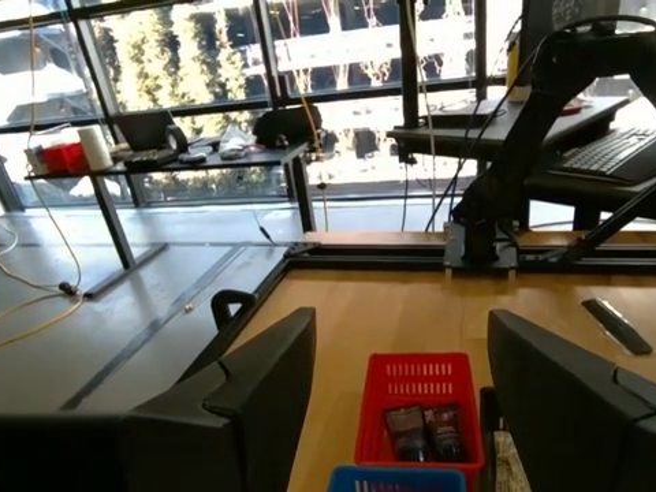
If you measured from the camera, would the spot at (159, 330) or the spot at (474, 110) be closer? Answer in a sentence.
The nearer to the camera, of the spot at (159, 330) and the spot at (474, 110), is the spot at (474, 110).
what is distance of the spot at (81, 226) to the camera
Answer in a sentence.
The spot at (81, 226) appears at a camera distance of 4.1 m.
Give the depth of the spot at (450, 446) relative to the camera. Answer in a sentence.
Relative to the camera, the spot at (450, 446) sits at a depth of 0.4 m.
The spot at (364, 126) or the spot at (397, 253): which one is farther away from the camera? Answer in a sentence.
Of the pair the spot at (364, 126) and the spot at (397, 253), the one farther out is the spot at (364, 126).
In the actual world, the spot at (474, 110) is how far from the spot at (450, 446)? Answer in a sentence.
The distance of the spot at (474, 110) from the spot at (450, 446) is about 1.0 m.
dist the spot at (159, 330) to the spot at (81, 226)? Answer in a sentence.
In the real scene, the spot at (159, 330) and the spot at (81, 226) are separated by 2.3 m, point to point.
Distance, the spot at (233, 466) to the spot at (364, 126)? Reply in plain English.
Straight-line distance, the spot at (233, 466) to the spot at (364, 126): 3.2 m.
